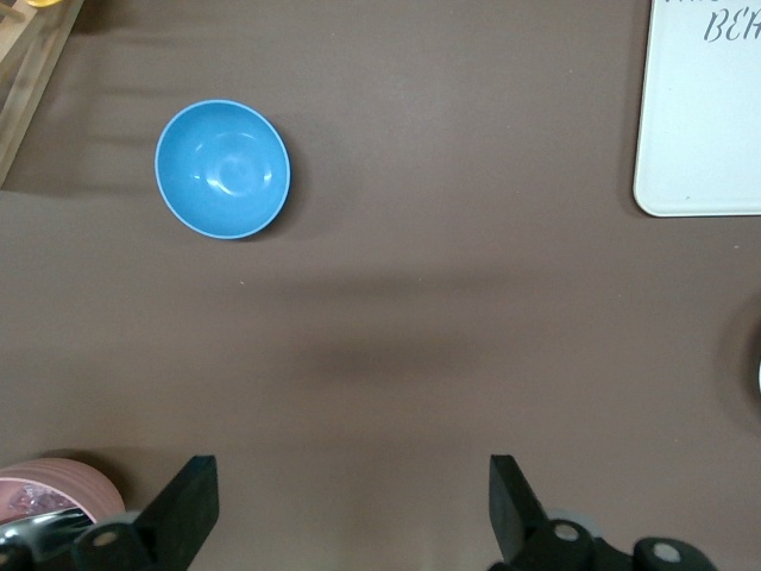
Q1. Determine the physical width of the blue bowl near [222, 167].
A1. 13.3 cm

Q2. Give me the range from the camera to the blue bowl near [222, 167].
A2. 49.5 cm

